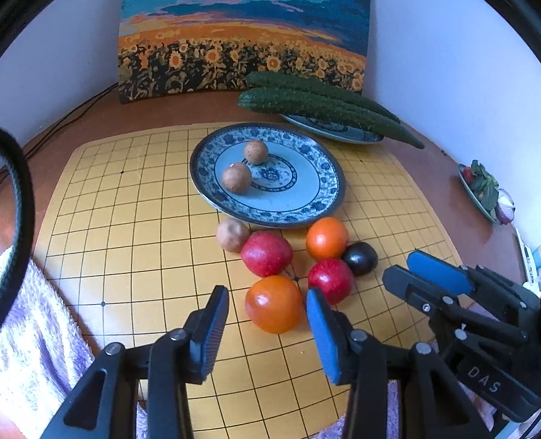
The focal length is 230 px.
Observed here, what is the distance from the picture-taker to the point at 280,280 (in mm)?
127

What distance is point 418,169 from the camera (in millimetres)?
319

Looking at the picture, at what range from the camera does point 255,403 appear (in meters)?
0.102

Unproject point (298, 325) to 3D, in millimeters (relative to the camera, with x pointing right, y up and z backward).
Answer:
(19, -71, -138)

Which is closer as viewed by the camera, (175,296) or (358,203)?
(175,296)

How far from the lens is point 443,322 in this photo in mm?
80

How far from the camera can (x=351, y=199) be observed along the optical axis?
0.224m

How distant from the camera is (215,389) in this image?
10.3 cm

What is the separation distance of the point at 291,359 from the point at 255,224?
0.318 feet

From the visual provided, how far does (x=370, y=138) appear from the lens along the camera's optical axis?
0.970ft

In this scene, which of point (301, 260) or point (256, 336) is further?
point (301, 260)

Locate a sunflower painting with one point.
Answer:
(239, 40)

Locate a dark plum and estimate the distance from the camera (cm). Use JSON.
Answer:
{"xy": [360, 258], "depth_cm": 15.3}

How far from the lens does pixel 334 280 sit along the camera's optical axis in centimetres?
13.4

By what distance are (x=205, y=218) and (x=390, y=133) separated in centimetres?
27.1

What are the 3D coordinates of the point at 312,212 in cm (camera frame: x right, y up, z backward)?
(3.6, 0.6, -18.9)

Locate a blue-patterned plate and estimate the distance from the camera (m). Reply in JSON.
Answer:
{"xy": [312, 204], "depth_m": 0.199}

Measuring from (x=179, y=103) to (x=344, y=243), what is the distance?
318 millimetres

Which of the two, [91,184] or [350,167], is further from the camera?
[350,167]

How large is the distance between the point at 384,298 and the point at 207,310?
0.144 metres
